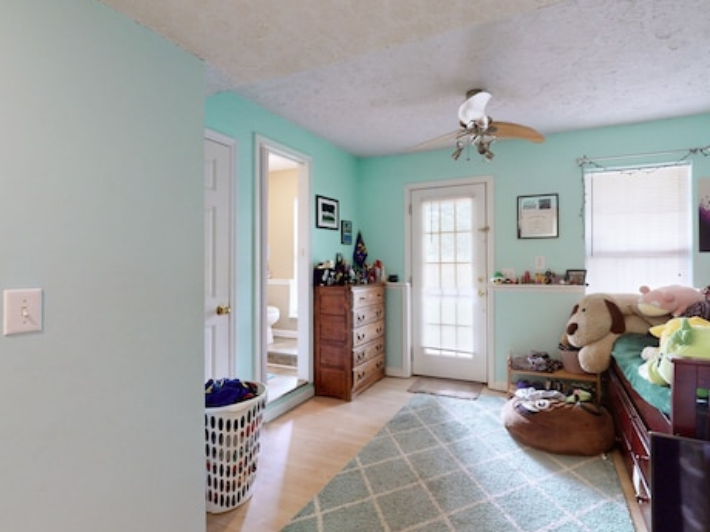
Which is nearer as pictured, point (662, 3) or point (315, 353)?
point (662, 3)

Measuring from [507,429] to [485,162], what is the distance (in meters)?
2.40

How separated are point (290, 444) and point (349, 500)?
0.77m

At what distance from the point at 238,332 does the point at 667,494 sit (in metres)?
2.51

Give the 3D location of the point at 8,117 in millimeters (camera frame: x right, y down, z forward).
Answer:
(-931, -405, 1097)

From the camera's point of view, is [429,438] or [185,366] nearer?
[185,366]

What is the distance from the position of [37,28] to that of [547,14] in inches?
75.6

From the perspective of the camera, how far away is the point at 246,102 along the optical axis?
275cm

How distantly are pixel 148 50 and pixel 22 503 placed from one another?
1496 mm

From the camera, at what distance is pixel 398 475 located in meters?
2.14

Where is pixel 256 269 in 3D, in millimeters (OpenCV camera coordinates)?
(-723, 22, 2869)

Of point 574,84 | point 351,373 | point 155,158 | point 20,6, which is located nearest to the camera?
point 20,6

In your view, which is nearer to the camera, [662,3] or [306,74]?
[662,3]

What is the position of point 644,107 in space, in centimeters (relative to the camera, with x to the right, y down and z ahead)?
(220, -121, 251)

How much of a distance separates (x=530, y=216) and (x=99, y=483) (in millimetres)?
3403

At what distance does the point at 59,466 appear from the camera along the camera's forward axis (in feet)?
3.95

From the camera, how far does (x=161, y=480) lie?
1.47 meters

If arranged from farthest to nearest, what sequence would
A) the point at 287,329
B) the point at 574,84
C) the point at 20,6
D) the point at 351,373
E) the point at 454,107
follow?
the point at 287,329 → the point at 351,373 → the point at 454,107 → the point at 574,84 → the point at 20,6

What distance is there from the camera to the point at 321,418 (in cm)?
299

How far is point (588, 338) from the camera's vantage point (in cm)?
267

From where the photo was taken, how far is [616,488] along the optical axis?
1.87 metres

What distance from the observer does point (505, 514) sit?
5.78 ft

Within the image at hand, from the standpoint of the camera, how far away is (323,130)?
330cm
